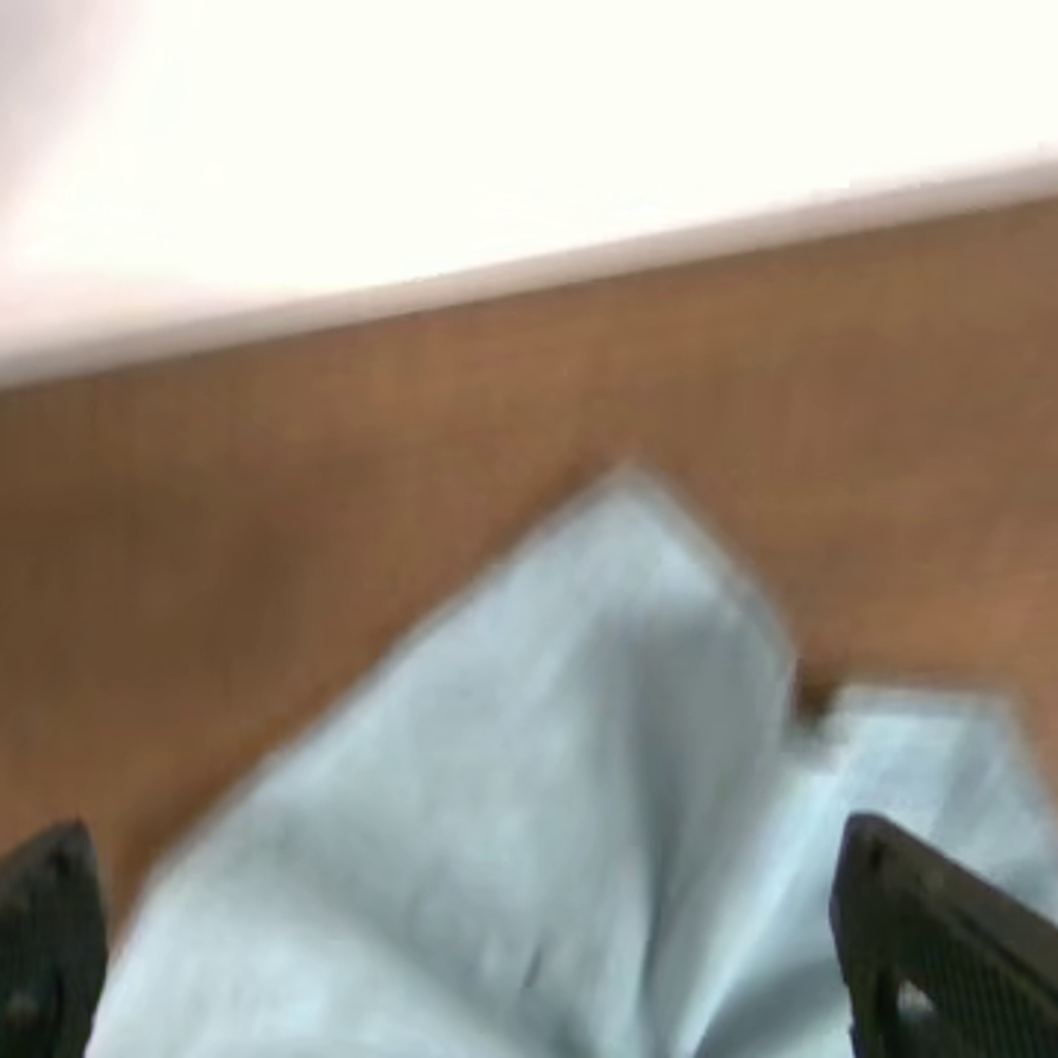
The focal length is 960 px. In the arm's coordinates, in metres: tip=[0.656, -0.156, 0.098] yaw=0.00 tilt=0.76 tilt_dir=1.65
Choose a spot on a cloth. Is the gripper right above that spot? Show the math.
Cloth: at (509, 877)
Where the gripper would land: (512, 846)
Gap right in the image ≈ -0.001 m
Gap up in the image ≈ -0.006 m
Image right, in the arm's axes = (cos(yaw), sin(yaw)) = (cos(0.00), sin(0.00)) = (1.000, 0.000)
Image up, in the arm's axes = (-sin(yaw), cos(yaw)) = (0.000, 1.000)
Move = gap right × image right + gap up × image up = -0.001 × (1.000, 0.000) + (-0.006) × (0.000, 1.000) = (-0.001, -0.006) m
New position = tip + move = (0.656, -0.156) + (-0.001, -0.006) = (0.655, -0.162) m
Length of the move = √((-0.001)² + (-0.006)²) = 0.006 m
Lined up (within 0.02 m)? 0.006 < 0.02, so yes
